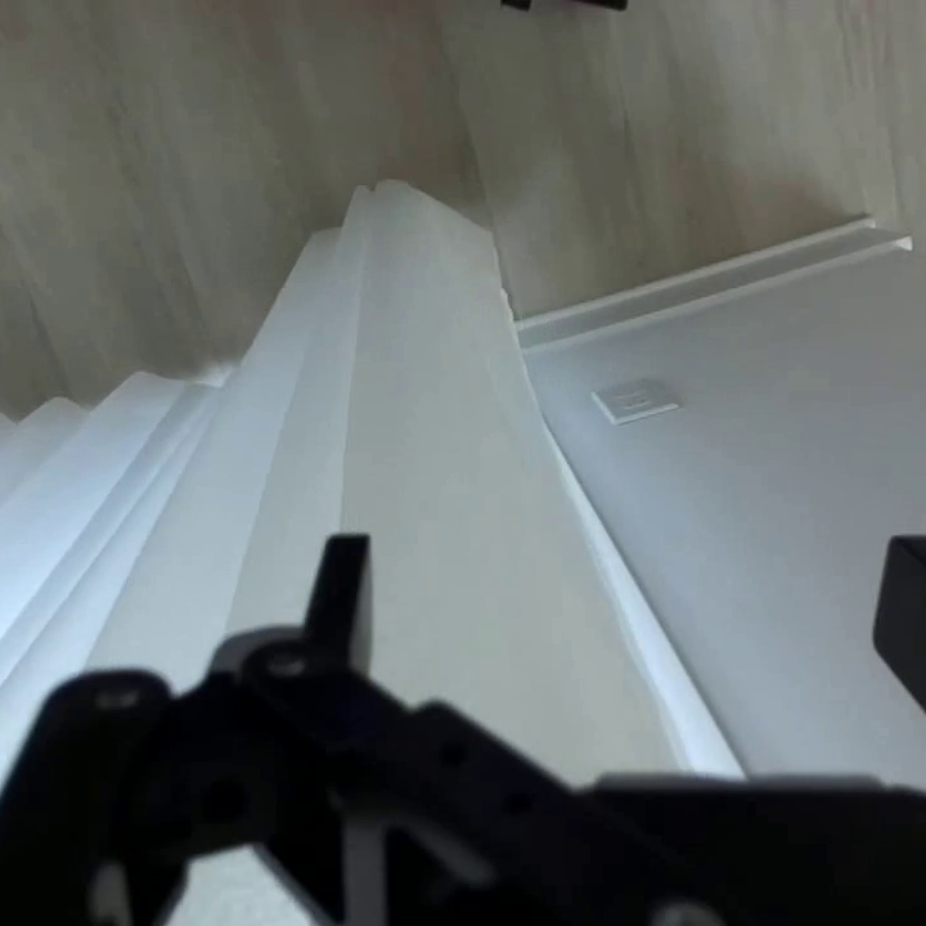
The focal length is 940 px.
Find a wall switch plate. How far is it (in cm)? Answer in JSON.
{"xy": [635, 400], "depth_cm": 106.5}
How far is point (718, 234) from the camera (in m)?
1.492
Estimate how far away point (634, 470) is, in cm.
88.9
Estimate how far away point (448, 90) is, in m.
1.381
